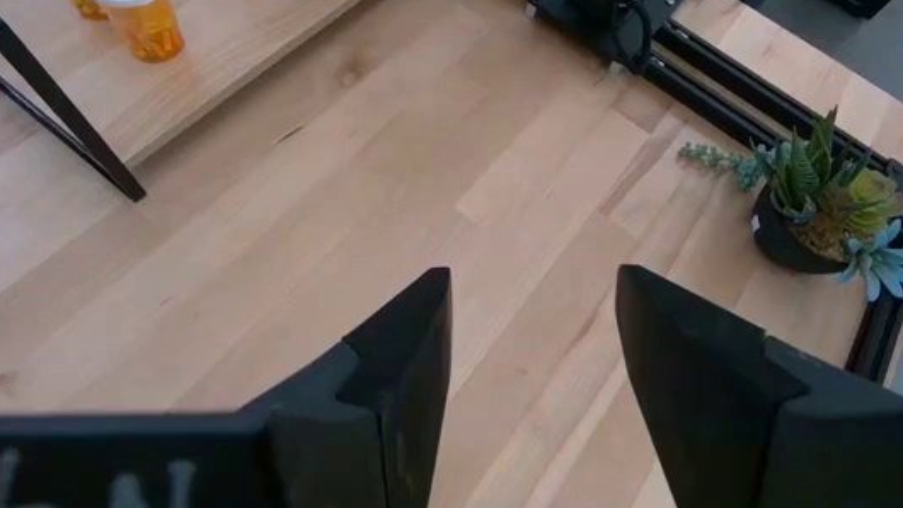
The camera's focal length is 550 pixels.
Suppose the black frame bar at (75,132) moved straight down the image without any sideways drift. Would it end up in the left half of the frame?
Yes.
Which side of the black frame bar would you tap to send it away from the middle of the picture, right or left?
Right.
